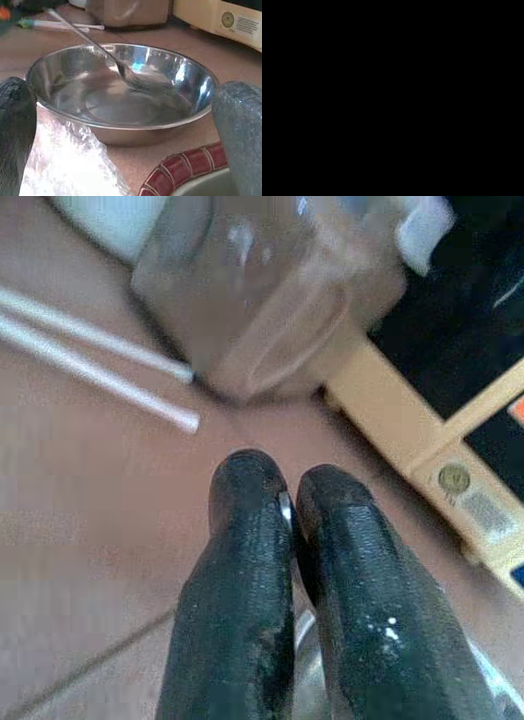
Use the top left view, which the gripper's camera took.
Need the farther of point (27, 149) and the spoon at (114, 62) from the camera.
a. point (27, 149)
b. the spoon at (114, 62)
b

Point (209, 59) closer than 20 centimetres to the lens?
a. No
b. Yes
a

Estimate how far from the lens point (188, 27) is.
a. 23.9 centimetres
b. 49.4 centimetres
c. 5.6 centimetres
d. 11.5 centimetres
b

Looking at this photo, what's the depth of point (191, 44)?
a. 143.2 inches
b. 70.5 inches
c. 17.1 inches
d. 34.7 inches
c

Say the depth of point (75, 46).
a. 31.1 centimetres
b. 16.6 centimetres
a

